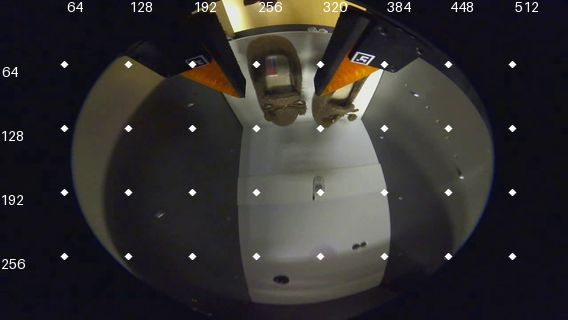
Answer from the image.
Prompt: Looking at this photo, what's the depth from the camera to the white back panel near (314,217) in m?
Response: 0.269 meters.

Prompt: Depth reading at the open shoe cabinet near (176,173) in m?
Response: 0.147 meters.

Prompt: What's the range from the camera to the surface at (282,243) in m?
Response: 0.250 meters.

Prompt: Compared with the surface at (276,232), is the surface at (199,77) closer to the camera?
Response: Yes.

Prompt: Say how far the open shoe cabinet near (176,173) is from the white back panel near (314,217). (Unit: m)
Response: 0.265 meters.

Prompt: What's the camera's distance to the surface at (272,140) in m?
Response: 0.370 meters.

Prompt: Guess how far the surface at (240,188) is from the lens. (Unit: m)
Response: 0.317 meters.

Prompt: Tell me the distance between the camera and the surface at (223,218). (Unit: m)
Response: 0.232 meters.

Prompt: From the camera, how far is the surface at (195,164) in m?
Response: 0.186 meters.

